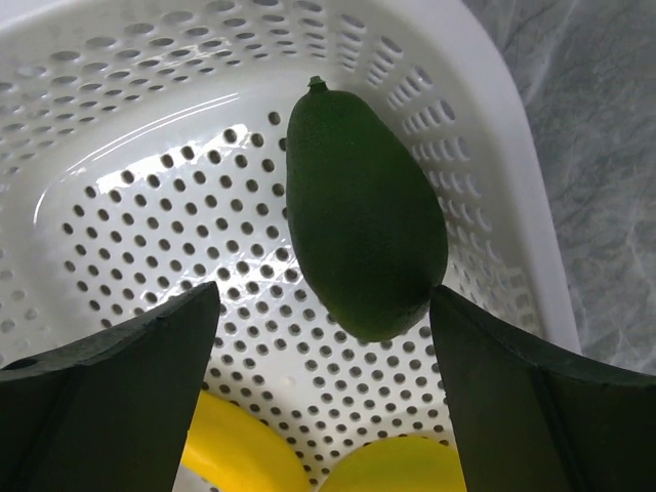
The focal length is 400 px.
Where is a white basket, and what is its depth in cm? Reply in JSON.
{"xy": [128, 96], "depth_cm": 15.5}
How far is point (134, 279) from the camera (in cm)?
20.6
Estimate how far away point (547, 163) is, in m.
0.18
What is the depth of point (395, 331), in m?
0.15
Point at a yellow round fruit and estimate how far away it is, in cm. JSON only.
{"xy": [413, 463], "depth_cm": 21.6}
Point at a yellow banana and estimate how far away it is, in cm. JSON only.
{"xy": [233, 450], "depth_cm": 20.3}
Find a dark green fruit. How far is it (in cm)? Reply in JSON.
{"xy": [367, 230], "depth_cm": 13.4}
